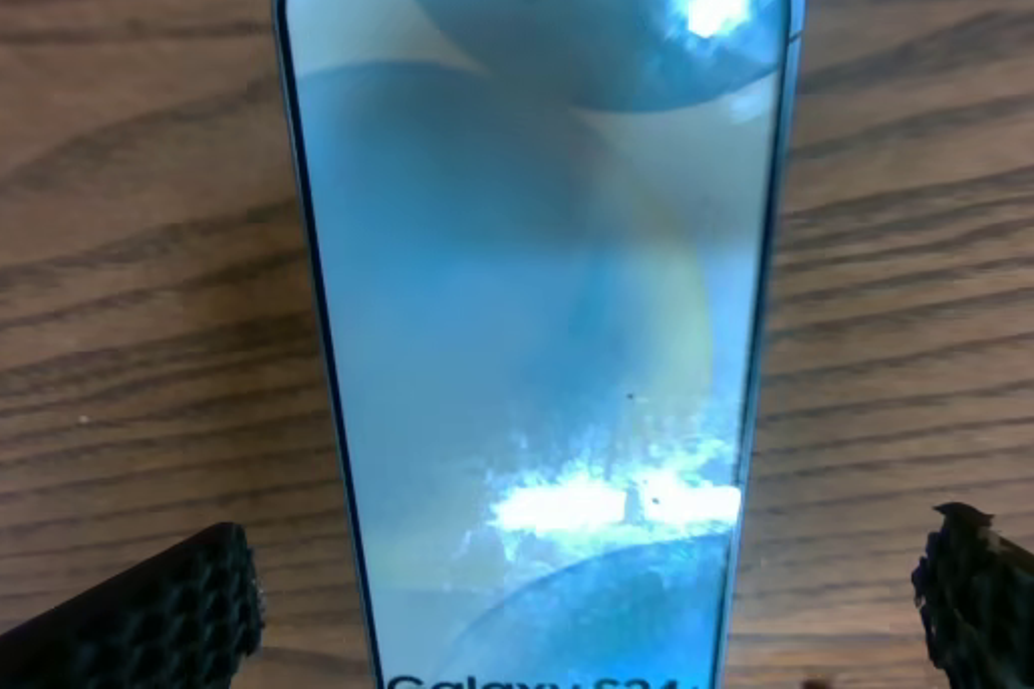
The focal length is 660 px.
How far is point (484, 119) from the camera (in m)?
0.096
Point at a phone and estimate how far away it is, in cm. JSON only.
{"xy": [539, 109], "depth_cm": 9.5}
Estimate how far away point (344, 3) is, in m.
0.090
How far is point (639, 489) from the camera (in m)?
0.120
